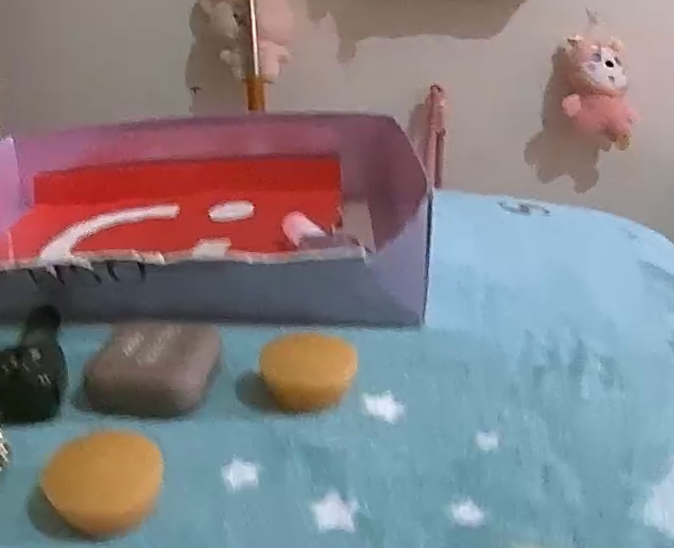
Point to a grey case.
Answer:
(153, 370)

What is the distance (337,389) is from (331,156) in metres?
0.276

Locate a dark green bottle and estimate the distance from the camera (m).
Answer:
(25, 375), 0.197 m

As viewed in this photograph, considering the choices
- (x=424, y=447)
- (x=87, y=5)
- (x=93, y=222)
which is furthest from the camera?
(x=87, y=5)

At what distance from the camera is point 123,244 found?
368mm

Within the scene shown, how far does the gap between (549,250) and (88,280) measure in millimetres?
281

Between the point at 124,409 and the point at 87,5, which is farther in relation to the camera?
the point at 87,5

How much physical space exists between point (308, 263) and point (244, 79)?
1045 mm

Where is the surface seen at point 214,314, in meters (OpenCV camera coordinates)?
(-0.055, 0.018, 0.269)

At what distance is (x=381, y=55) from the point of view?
1239mm

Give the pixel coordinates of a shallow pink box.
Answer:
(398, 163)

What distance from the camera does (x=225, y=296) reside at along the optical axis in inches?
10.28

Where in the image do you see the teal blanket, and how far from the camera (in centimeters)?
(570, 434), 20.5 centimeters

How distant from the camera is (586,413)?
21.8 cm

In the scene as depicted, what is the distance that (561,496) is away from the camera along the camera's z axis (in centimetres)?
17.5

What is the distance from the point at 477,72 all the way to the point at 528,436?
1178mm

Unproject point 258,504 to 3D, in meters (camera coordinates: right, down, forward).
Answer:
(-0.022, 0.067, 0.168)

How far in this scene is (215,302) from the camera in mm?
264

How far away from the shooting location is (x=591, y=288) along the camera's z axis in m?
0.330

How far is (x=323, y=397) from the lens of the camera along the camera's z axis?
20.7 centimetres

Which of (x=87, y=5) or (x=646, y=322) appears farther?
(x=87, y=5)
